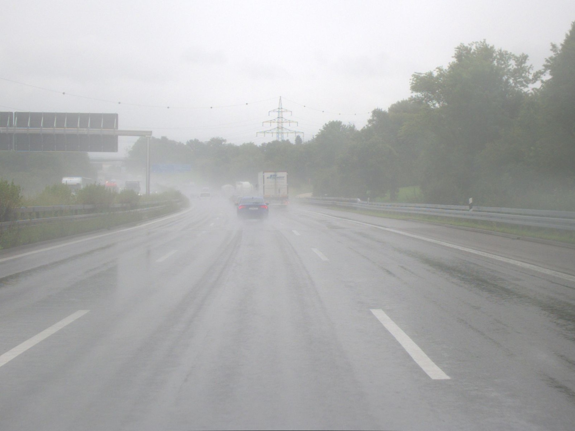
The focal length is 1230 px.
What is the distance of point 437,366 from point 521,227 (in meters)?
33.9

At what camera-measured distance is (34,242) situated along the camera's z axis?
37.0 m

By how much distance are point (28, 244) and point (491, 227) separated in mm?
19067

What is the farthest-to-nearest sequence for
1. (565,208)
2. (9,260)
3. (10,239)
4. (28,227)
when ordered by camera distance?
(565,208) > (28,227) > (10,239) > (9,260)

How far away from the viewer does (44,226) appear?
39579 millimetres

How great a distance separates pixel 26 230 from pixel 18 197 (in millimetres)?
1107

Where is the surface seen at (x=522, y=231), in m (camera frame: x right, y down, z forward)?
(7.99, 0.54, 41.90)

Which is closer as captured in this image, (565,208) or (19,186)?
(19,186)

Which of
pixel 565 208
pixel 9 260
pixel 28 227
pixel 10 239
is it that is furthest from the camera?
pixel 565 208

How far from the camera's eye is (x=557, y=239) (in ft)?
120

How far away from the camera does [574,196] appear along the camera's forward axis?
59.4 m

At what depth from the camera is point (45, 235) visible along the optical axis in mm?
38628

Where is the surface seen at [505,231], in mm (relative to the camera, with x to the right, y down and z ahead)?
(7815, 571, 44061)

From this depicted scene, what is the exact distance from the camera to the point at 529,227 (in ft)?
142

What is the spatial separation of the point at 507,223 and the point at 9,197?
778 inches

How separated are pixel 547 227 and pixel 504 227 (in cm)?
415

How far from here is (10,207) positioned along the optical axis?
3669 centimetres

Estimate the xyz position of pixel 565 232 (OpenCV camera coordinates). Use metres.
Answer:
(8.72, 0.52, 38.69)

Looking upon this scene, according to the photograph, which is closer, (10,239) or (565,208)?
(10,239)

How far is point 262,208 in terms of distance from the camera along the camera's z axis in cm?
6798

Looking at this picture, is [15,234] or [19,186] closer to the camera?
[15,234]

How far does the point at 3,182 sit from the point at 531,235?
16.7 metres

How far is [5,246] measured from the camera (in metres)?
33.1
